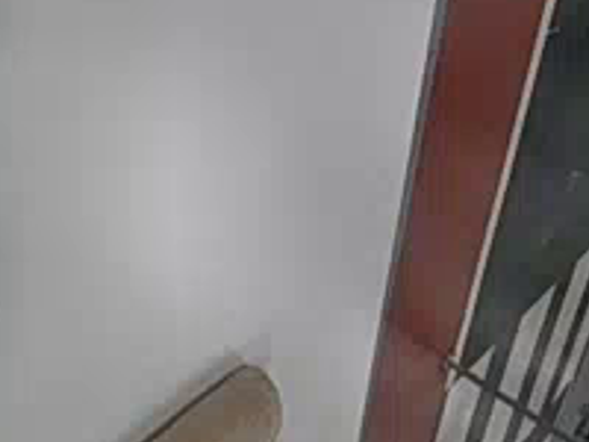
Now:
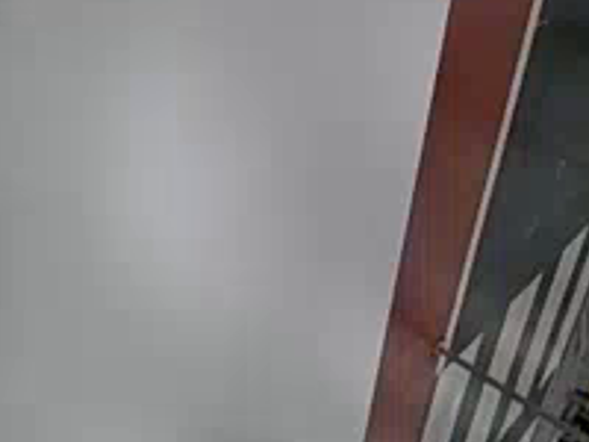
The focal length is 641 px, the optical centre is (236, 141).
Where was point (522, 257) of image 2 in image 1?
[535, 269]
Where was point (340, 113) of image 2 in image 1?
[311, 132]
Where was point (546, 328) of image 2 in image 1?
[560, 341]
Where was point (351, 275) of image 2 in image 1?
[332, 304]
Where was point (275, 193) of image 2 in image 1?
[238, 219]
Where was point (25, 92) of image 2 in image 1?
out of view
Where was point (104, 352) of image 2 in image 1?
[39, 398]
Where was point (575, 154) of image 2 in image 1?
out of view
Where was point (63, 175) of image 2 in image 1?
out of view
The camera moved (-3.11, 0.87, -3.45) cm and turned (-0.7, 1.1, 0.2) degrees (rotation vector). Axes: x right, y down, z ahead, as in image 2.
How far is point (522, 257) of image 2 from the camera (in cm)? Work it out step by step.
Match in image 1: (535, 269)
Lens distortion: small
Corrected for the turn = (535, 269) rotated by (0.7, -1.1, -0.2) degrees = (520, 259)
Shift in x = 520 - 522 = -2 px, too small to triangulate
Depth ≈ 405.0 cm
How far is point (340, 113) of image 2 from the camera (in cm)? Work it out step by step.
Match in image 1: (311, 132)
Lens distortion: small
Corrected for the turn = (311, 132) rotated by (0.7, -1.1, -0.2) degrees = (299, 124)
Shift in x = 299 - 340 = -41 px
Pixels from centre = 299 - 236 = 63 px
Depth = (focal length × move right - pixels from centre × move ahead) / shift = (641 × (-3.11) - 63 × (-3.45)) / (-41) = (-1993.51 - (-217.35)) / (-41) = -1776.16 / (-41) = 43.3 cm
